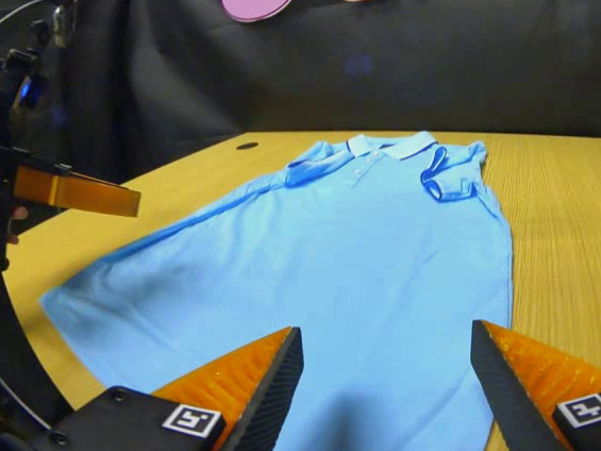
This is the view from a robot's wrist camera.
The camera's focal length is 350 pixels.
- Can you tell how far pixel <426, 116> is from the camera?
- 647mm
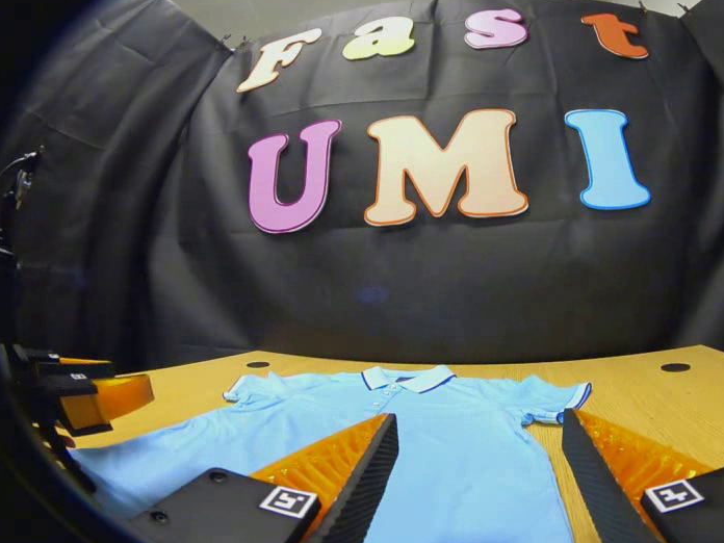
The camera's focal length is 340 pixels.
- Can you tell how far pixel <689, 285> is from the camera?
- 442mm
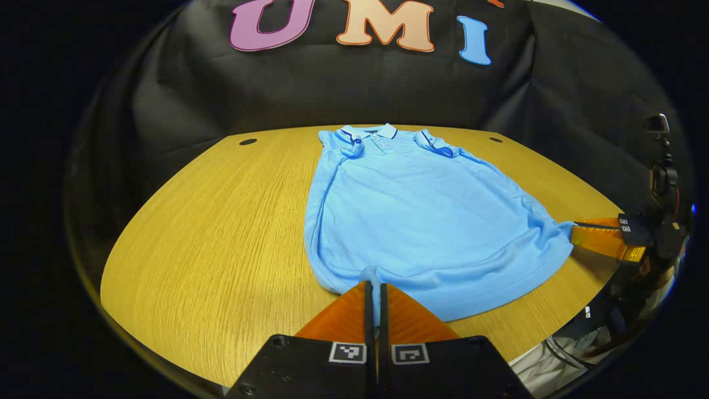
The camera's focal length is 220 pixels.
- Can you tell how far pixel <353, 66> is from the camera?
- 550mm
